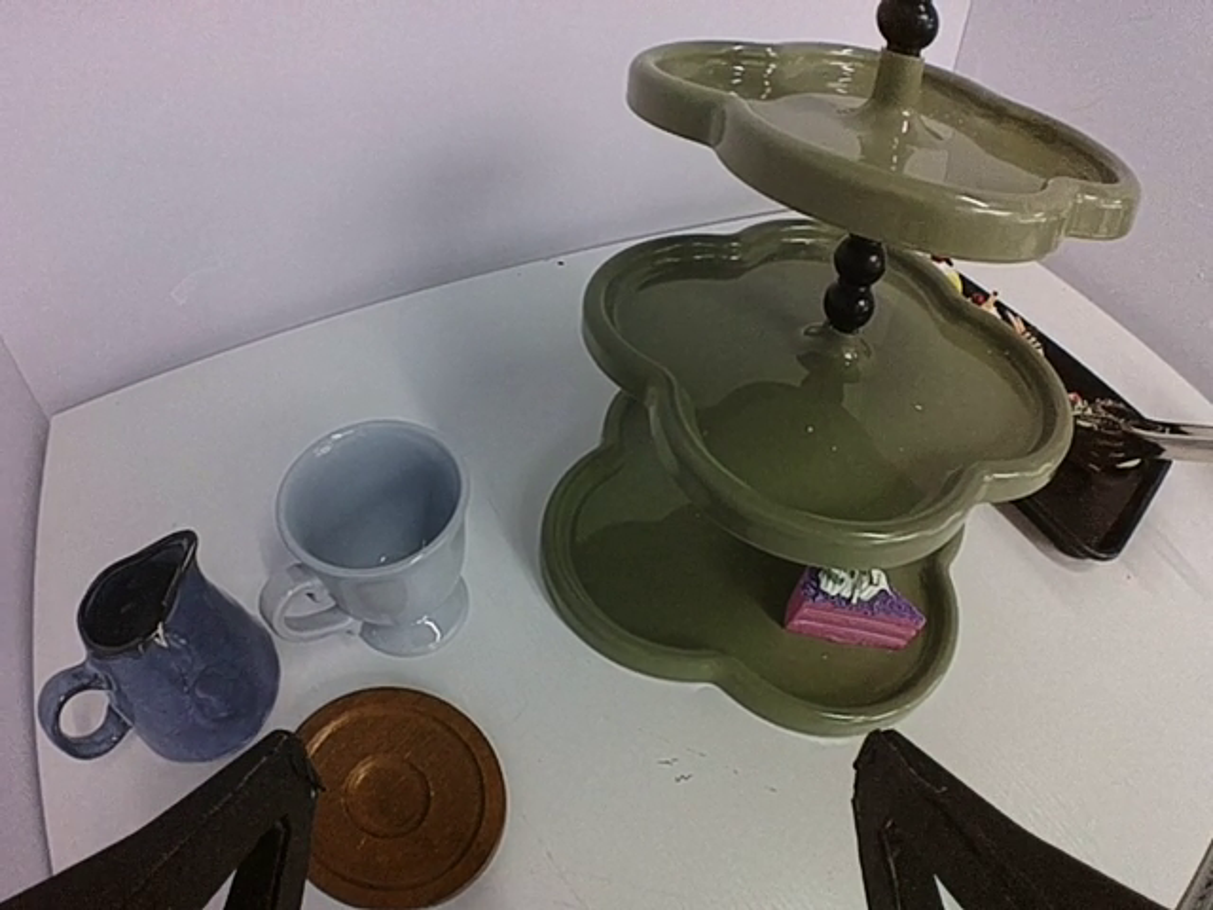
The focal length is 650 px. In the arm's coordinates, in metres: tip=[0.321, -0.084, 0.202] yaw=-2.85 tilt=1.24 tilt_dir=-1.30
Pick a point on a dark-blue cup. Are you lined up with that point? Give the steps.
Dark-blue cup: at (182, 662)
Spot straight below the gripper: (564, 896)
Gap right in the image ≈ -0.171 m
Gap up in the image ≈ 0.070 m
Image right, in the arm's axes = (cos(yaw), sin(yaw)) = (cos(-2.85), sin(-2.85)) = (-0.958, -0.287)
Image up, in the arm's axes = (-sin(yaw), cos(yaw)) = (0.287, -0.958)
Move = gap right × image right + gap up × image up = -0.171 × (-0.958, -0.287) + 0.070 × (0.287, -0.958) = (0.184, -0.018) m
Goal = tip + move = (0.321, -0.084) + (0.184, -0.018) = (0.505, -0.102) m
Length of the move = √(0.184² + (-0.018)²) = 0.185 m
Lined up (within 0.02 m)? 0.185 ≥ 0.02, so no
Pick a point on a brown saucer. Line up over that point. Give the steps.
Brown saucer: at (410, 814)
Spot straight below the gripper: (564, 896)
Gap right in the image ≈ -0.070 m
Gap up in the image ≈ 0.032 m
Image right, in the arm's axes = (cos(yaw), sin(yaw)) = (cos(-2.85), sin(-2.85)) = (-0.958, -0.287)
Image up, in the arm's axes = (-sin(yaw), cos(yaw)) = (0.287, -0.958)
Move = gap right × image right + gap up × image up = -0.070 × (-0.958, -0.287) + 0.032 × (0.287, -0.958) = (0.076, -0.011) m
Goal = tip + move = (0.321, -0.084) + (0.076, -0.011) = (0.397, -0.095) m
Length of the move = √(0.076² + (-0.011)²) = 0.077 m
Lined up already (within 0.02 m)? 0.077 ≥ 0.02, so no
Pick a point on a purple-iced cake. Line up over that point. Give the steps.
Purple-iced cake: at (848, 607)
Spot straight below the gripper: (564, 896)
Gap right in the image ≈ 0.143 m
Gap up in the image ≈ 0.131 m
Image right, in the arm's axes = (cos(yaw), sin(yaw)) = (cos(-2.85), sin(-2.85)) = (-0.958, -0.287)
Image up, in the arm's axes = (-sin(yaw), cos(yaw)) = (0.287, -0.958)
Move = gap right × image right + gap up × image up = 0.143 × (-0.958, -0.287) + 0.131 × (0.287, -0.958) = (-0.099, -0.167) m
Goal = tip + move = (0.321, -0.084) + (-0.099, -0.167) = (0.222, -0.251) m
Length of the move = √((-0.099)² + (-0.167)²) = 0.194 m
Lined up already (within 0.02 m)? 0.194 ≥ 0.02, so no
